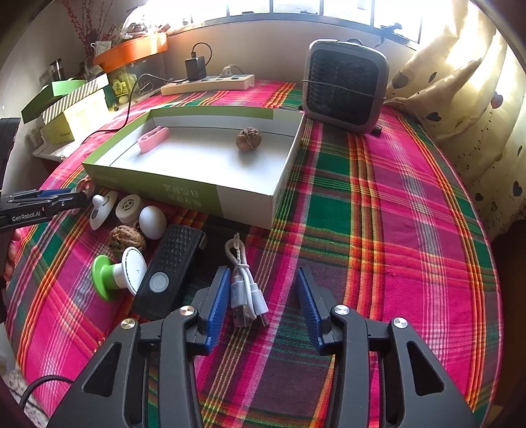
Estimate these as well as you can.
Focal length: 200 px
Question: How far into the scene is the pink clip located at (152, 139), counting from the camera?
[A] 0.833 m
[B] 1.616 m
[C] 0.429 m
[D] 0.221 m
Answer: D

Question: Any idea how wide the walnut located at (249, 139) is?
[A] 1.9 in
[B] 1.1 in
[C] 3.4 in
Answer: B

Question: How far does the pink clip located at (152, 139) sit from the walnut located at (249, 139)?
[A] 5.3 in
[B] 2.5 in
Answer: A

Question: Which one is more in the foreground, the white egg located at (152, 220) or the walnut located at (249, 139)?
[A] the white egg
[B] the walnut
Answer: A

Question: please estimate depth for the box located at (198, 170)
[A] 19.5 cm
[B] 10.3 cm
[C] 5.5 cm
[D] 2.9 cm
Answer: A

